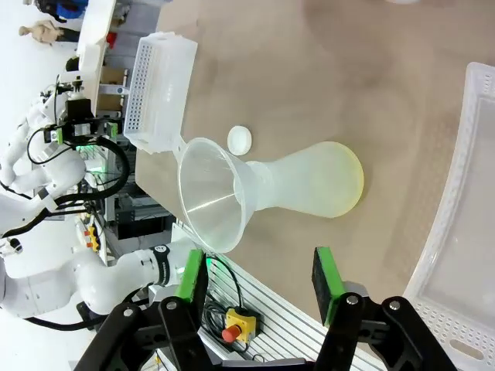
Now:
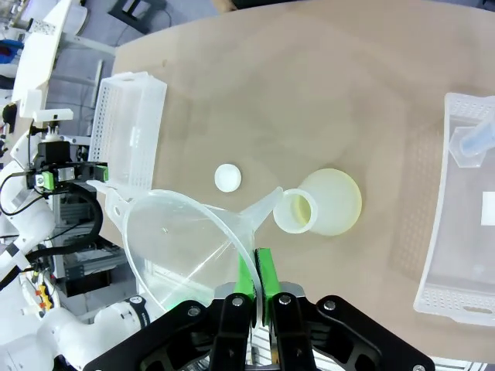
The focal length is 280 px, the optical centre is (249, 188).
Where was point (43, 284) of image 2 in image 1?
[93, 225]
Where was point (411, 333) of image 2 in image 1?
hidden
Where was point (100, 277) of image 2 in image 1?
[153, 223]
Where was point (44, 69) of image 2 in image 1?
[103, 26]
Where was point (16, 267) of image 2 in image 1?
[45, 208]
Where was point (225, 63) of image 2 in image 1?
[248, 23]
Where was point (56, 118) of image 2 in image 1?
[79, 79]
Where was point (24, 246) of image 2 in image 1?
[53, 191]
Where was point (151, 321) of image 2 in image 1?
[170, 271]
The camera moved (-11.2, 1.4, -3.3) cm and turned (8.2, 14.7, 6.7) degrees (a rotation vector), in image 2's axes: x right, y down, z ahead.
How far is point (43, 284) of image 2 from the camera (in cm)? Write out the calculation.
Same point in image 1: (93, 225)
Lens distortion: too large to triangulate
Depth ≈ 145.8 cm
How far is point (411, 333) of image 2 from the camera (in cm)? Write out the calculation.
Same point in image 1: hidden, so can't triangulate
Depth ≈ 36.2 cm
